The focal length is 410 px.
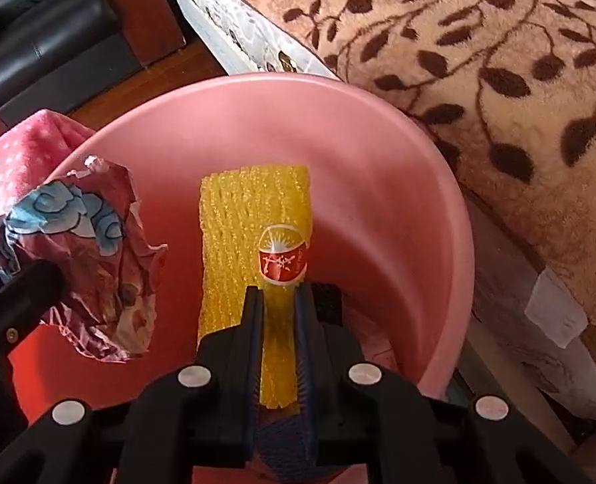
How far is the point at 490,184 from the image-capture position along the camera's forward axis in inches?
7.35

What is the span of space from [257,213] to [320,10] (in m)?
0.245

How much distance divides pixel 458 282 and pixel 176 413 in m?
0.092

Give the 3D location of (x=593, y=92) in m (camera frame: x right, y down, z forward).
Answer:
(0.157, -0.072, 0.163)

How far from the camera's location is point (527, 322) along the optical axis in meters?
0.235

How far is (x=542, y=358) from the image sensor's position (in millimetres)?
240

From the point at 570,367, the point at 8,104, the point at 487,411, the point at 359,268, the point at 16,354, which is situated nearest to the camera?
the point at 487,411

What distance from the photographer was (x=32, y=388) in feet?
0.550

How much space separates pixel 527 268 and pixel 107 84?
1424 millimetres

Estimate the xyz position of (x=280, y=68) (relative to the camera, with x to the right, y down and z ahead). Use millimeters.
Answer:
(-21, -216, 478)

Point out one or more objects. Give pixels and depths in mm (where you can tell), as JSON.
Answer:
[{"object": "yellow foam net", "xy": [257, 223]}, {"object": "pink basin", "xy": [416, 210], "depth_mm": 176}]

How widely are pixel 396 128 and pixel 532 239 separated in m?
0.084

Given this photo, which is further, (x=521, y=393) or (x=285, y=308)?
(x=521, y=393)

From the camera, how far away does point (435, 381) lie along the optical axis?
0.353 ft

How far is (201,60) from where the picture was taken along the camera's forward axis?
1.219 metres

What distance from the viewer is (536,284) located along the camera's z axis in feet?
0.552

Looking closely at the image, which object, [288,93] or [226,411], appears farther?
[288,93]

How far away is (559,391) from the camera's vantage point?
0.241 meters
